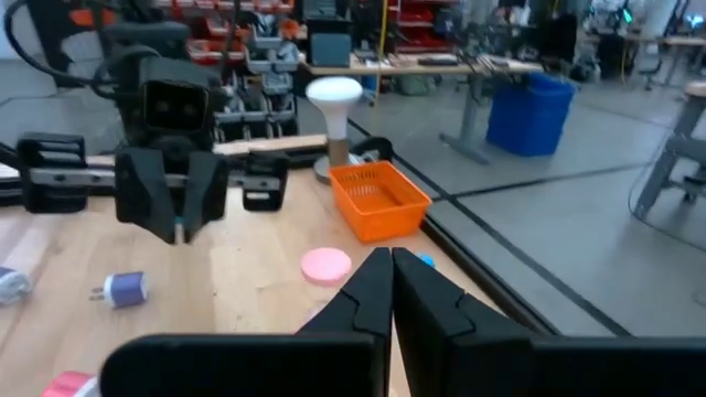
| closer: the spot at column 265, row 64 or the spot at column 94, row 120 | spot at column 265, row 64 |
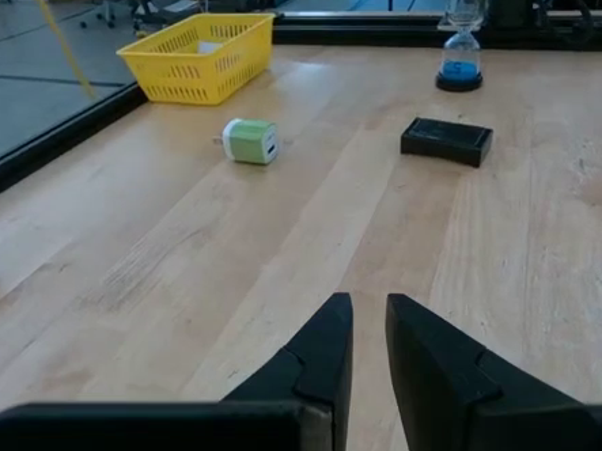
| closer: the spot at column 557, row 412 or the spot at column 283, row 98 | spot at column 557, row 412 |
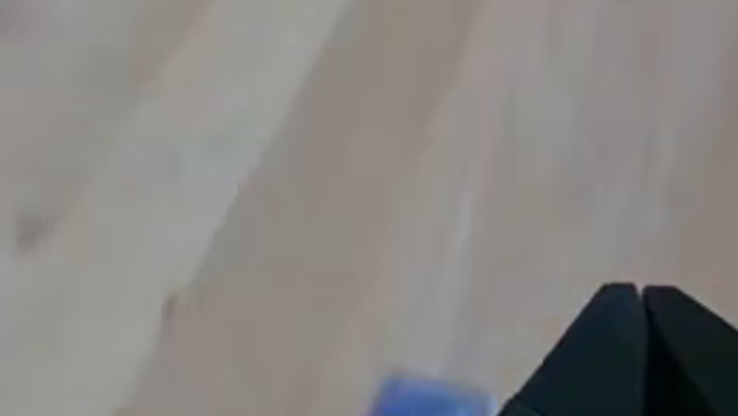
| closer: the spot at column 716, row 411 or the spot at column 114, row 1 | spot at column 716, row 411 |
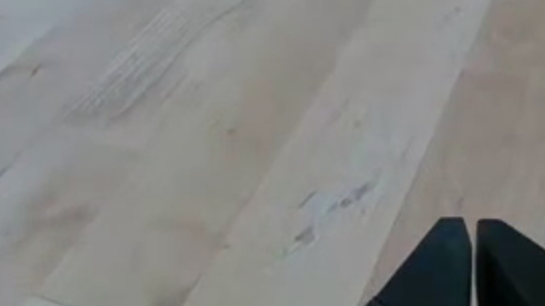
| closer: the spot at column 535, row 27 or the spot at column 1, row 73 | spot at column 535, row 27 |
